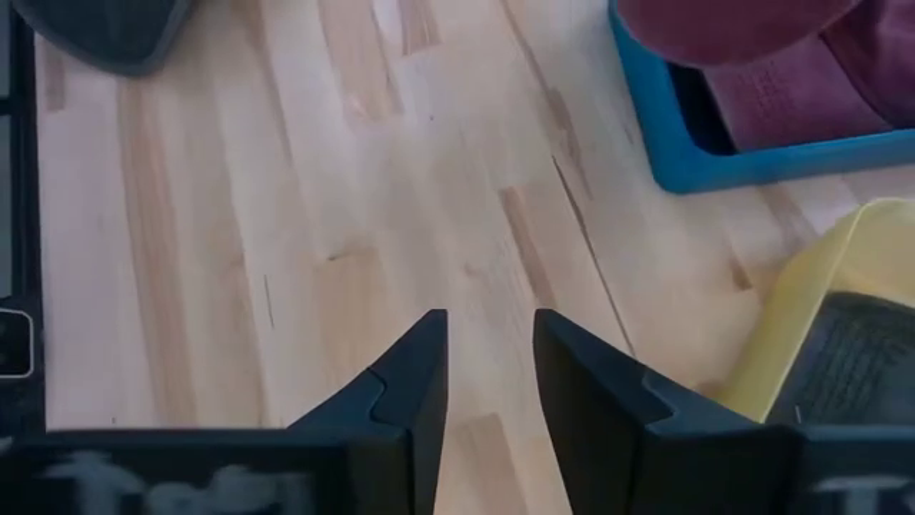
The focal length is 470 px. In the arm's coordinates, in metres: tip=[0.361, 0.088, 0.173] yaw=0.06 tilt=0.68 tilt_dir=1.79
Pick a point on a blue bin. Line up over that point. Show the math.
Blue bin: at (696, 163)
Going straight down, the gripper lands at: (510, 379)
Error right in the picture ~ 0.110 m
Error up in the picture ~ 0.118 m
Picture right, in the arm's axes = (cos(yaw), sin(yaw)) = (cos(0.06), sin(0.06)) = (0.998, 0.060)
Picture up, in the arm's axes = (-sin(yaw), cos(yaw)) = (-0.060, 0.998)
Move = error right * picture right + error up * picture up = 0.110 * (0.998, 0.060) + 0.118 * (-0.060, 0.998) = (0.103, 0.124) m
New position = tip + move = (0.361, 0.088) + (0.103, 0.124) = (0.464, 0.212) m
Length of the move = sqrt(0.103**2 + 0.124**2) = 0.161 m
Already lined up (within 0.02 m)? 0.161 >= 0.02, so no
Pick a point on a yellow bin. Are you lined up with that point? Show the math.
Yellow bin: at (859, 262)
Going straight down, the gripper lands at: (510, 379)
Error right in the picture ~ 0.216 m
Error up in the picture ~ 0.069 m
Picture right, in the arm's axes = (cos(yaw), sin(yaw)) = (cos(0.06), sin(0.06)) = (0.998, 0.060)
Picture up, in the arm's axes = (-sin(yaw), cos(yaw)) = (-0.060, 0.998)
Move = error right * picture right + error up * picture up = 0.216 * (0.998, 0.060) + 0.069 * (-0.060, 0.998) = (0.211, 0.082) m
New position = tip + move = (0.361, 0.088) + (0.211, 0.082) = (0.572, 0.170) m
Length of the move = sqrt(0.211**2 + 0.082**2) = 0.226 m
Lined up (within 0.02 m)? 0.226 >= 0.02, so no
